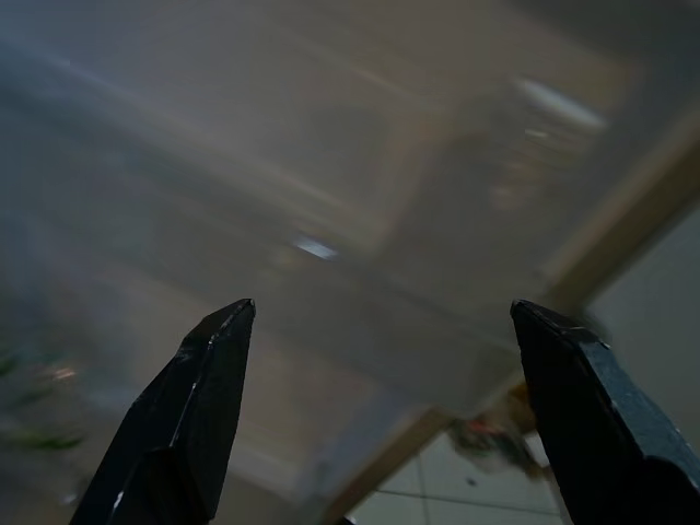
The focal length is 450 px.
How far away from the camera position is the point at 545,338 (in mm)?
94

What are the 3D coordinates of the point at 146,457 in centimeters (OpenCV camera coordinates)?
(-3.0, 2.9, 6.4)

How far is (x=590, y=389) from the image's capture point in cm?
7.6

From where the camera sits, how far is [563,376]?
0.086 meters

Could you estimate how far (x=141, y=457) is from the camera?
0.064 m

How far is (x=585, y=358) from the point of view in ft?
0.256

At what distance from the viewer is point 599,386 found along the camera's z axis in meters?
0.073

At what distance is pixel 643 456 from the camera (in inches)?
2.49

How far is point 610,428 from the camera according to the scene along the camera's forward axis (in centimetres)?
7.0

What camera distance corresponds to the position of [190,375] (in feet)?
0.247

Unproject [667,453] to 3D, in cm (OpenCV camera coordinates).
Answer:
(4.6, 2.8, 6.3)

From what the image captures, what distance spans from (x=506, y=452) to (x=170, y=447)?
1017 mm

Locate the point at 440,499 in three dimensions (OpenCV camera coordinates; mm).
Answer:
(175, 477, 877)
